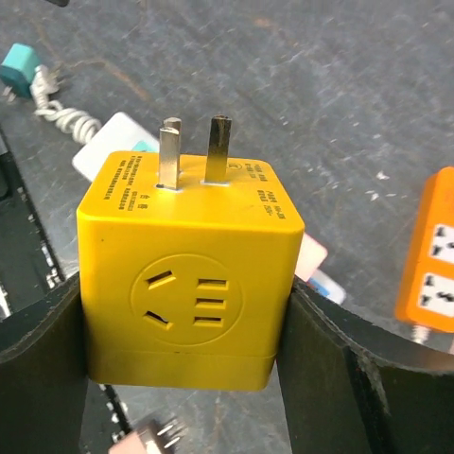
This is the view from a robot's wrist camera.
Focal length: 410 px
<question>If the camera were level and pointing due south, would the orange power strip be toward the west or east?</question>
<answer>west</answer>
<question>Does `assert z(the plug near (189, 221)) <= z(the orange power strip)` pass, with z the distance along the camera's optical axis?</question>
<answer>yes</answer>
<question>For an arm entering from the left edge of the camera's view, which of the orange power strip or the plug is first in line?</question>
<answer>the plug</answer>
